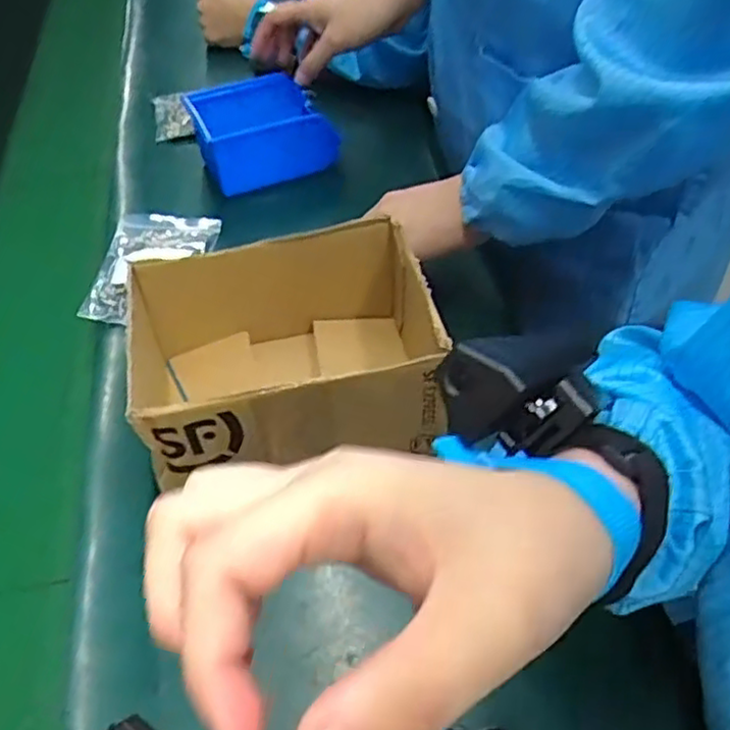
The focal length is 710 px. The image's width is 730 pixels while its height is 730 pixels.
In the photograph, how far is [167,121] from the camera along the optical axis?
847mm

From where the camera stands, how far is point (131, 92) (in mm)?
878

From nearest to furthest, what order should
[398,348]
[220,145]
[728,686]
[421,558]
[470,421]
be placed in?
[421,558] → [470,421] → [728,686] → [398,348] → [220,145]

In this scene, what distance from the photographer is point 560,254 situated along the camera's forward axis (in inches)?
21.51

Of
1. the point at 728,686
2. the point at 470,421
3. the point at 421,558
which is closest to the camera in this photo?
the point at 421,558

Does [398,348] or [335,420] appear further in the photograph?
[398,348]

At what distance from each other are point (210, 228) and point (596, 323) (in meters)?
0.38

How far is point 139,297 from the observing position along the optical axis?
1.716 ft

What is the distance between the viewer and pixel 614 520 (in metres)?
0.21

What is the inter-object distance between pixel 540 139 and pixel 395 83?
1.468 ft

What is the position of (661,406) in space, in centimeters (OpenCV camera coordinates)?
(11.5, 1.6, 27.4)

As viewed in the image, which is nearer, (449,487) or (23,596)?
(449,487)

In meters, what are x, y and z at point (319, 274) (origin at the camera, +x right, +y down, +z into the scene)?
(-0.035, -0.069, 0.539)

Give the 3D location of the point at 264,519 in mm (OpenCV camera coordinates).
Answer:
(-24, 37, 171)

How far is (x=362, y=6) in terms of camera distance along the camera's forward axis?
0.75 m

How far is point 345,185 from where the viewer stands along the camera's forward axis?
755 mm

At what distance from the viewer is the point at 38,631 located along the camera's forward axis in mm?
429

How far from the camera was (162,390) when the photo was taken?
1.913 feet

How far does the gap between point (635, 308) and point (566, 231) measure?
0.15 metres

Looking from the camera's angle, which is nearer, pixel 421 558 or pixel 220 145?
pixel 421 558

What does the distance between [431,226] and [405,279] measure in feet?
0.15
